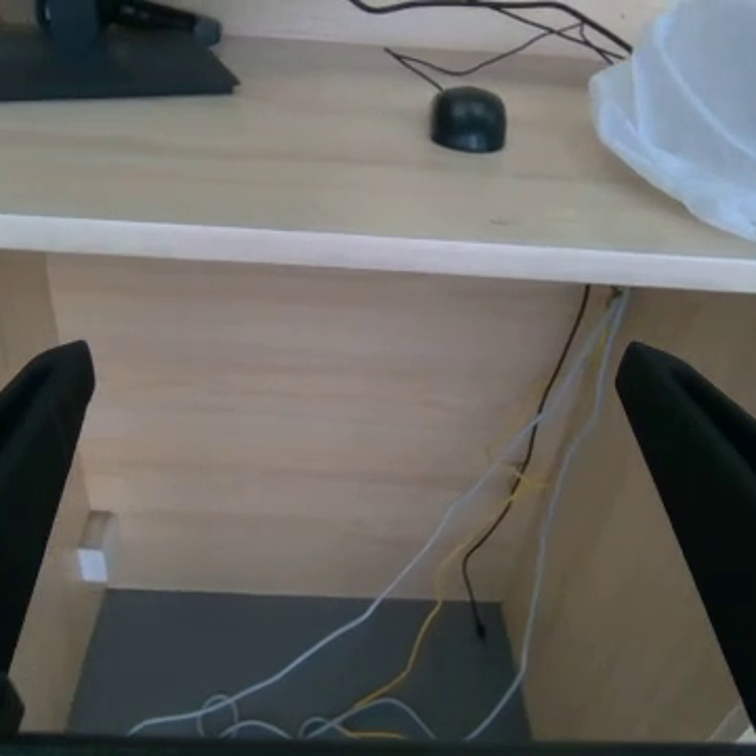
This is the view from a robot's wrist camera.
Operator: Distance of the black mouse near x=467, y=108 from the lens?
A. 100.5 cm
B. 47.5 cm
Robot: B
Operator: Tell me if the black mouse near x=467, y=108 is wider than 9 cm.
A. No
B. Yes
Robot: A
